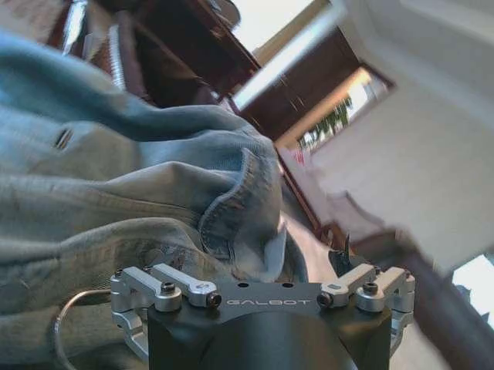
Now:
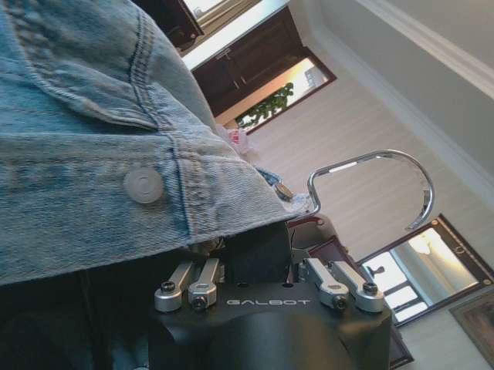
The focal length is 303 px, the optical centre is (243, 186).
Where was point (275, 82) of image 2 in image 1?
[332, 98]
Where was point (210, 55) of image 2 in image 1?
[266, 84]
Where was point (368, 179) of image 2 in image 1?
[446, 183]
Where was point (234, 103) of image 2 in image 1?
[293, 124]
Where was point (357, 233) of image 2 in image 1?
[442, 241]
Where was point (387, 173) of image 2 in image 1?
[468, 173]
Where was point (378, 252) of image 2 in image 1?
[470, 256]
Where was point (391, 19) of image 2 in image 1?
[449, 16]
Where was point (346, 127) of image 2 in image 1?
[414, 132]
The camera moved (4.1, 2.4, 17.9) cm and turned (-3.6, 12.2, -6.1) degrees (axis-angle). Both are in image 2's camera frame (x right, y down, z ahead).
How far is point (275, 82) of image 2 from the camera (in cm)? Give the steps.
Match in image 1: (332, 98)
Lens distortion: small
Without the rotation = (332, 98) rotated by (3.6, -12.2, 6.1) degrees = (276, 88)
Parallax in y = 88 - 82 = 6 px, too small to triangulate
Depth ≈ 468.8 cm
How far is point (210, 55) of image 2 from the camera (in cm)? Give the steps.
Match in image 1: (266, 84)
Lens distortion: small
Without the rotation = (266, 84) rotated by (3.6, -12.2, 6.1) degrees = (213, 62)
Parallax in y = 62 - 55 = 7 px, too small to triangulate
Depth ≈ 422.7 cm
